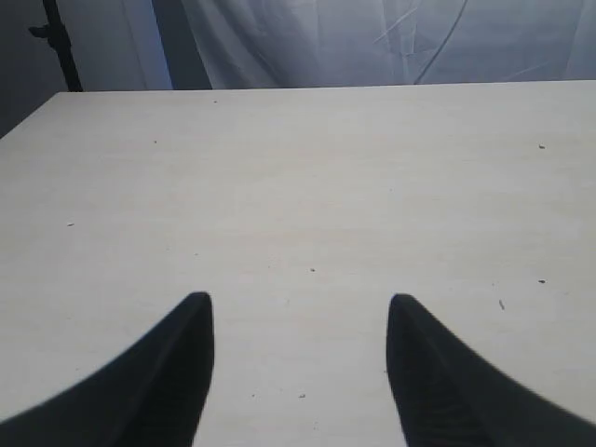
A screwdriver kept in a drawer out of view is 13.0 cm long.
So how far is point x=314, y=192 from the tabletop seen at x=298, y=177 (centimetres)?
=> 3.1 cm
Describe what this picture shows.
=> Two dark, blurry gripper fingers reach in from the bottom over a mostly bare, pale wood-like tabletop with a few dark specks, and a greyish-blue sheet-like backdrop is behind it.
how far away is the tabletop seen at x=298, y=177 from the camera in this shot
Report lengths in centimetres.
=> 46.6 cm
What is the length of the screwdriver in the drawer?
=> 13.0 cm
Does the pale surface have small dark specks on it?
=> Yes, a few small dark specks are scattered across it.
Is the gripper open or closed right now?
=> The gripper is open, with a gap between its two dark fingers.
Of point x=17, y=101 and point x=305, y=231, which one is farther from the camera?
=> point x=17, y=101
